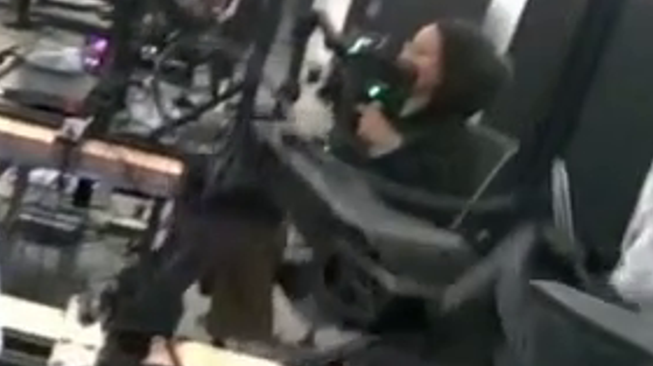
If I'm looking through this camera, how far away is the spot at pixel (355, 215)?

The spot at pixel (355, 215) sits about 16.5 inches away.

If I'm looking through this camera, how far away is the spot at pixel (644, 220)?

The spot at pixel (644, 220) sits about 129.6 inches away.

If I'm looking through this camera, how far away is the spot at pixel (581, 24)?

The spot at pixel (581, 24) sits about 31.1 inches away.

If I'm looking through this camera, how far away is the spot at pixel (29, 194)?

The spot at pixel (29, 194) sits about 104.8 inches away.

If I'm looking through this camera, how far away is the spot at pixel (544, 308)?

The spot at pixel (544, 308) sits about 4.2 inches away.

